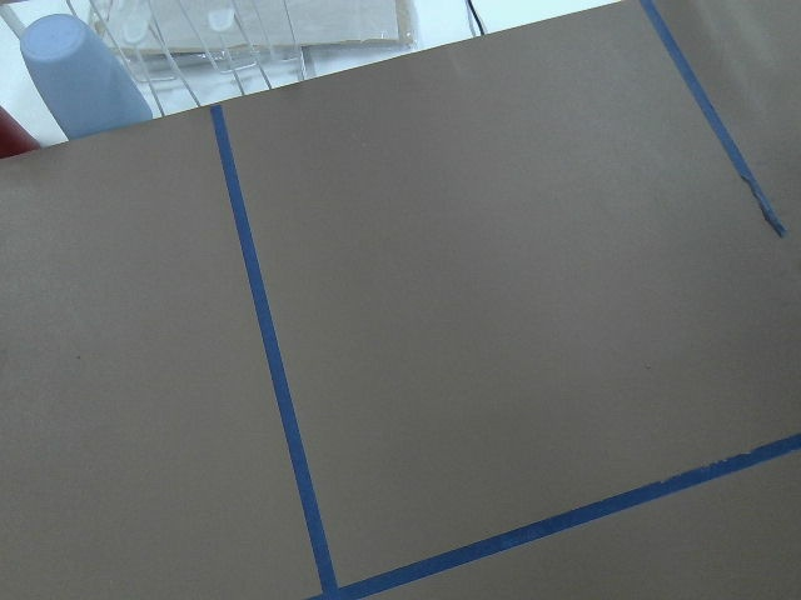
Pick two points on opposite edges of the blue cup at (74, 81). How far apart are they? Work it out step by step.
Physical size ~ 6.8 cm
Edge pixels: (45, 101), (114, 56)
Apparent size = sqrt((114 - 45)**2 + (101 - 56)**2) = 82 px
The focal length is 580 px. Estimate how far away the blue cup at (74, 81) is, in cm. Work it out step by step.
Depth = focal length * physical size / apparent size = 580 * 6.8 / 82 = 48.1 cm
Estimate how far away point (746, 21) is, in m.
0.53
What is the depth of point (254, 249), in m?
0.46
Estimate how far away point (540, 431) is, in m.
0.41
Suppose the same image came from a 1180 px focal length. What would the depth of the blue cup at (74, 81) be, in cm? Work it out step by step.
Depth = focal length * physical size / apparent size = 1180 * 6.8 / 82 = 97.9 cm
